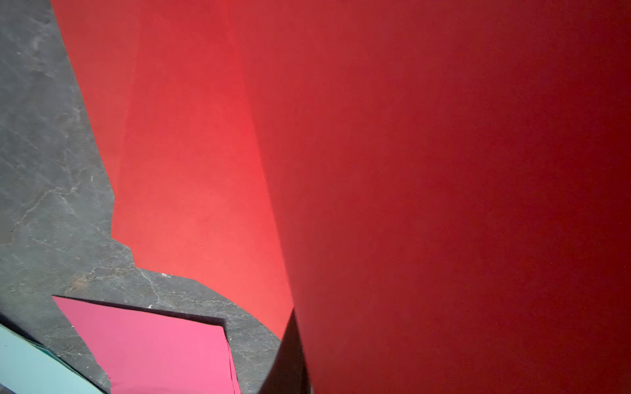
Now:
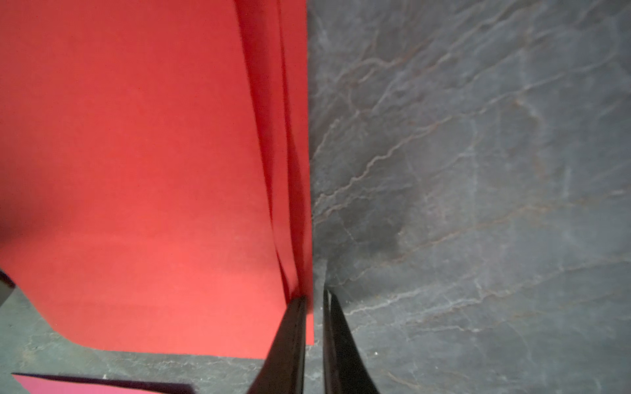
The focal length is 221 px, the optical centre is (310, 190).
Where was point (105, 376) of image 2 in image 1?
[150, 306]
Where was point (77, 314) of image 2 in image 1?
[154, 257]
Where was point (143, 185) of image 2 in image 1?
[264, 186]
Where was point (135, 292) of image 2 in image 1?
[217, 250]
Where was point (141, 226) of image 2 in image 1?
[248, 210]
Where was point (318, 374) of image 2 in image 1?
hidden
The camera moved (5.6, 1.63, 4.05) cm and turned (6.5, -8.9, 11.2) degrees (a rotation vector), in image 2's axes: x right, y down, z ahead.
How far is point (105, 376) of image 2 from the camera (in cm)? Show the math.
Same point in image 1: (150, 306)
Lens distortion: small, but non-square pixels can throw off triangulation
Depth by eye ≈ 14.9 cm
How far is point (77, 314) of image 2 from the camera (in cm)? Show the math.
Same point in image 1: (154, 257)
Lens distortion: small, but non-square pixels can throw off triangulation
Depth by eye ≈ 12.1 cm
